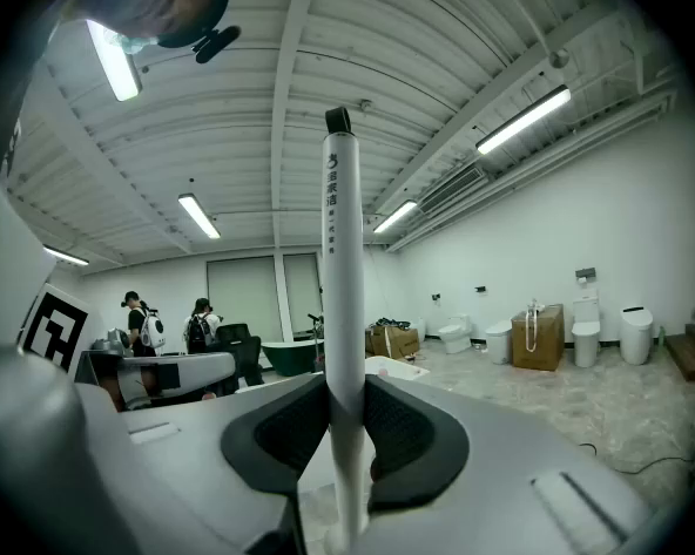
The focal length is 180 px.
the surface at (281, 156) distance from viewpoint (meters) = 1.476
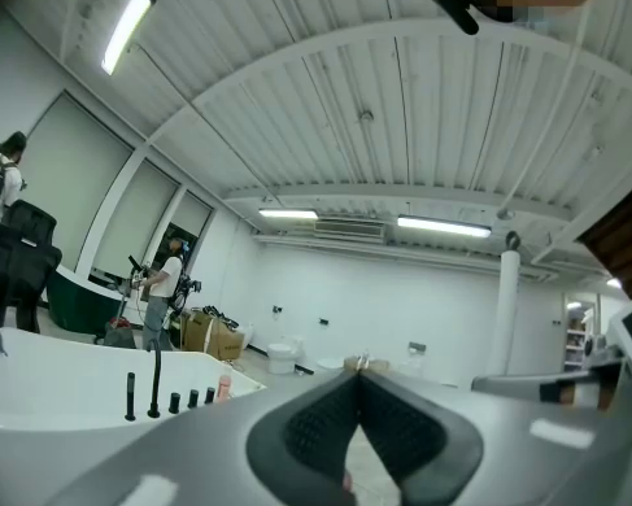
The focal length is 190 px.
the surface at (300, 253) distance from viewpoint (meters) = 4.214
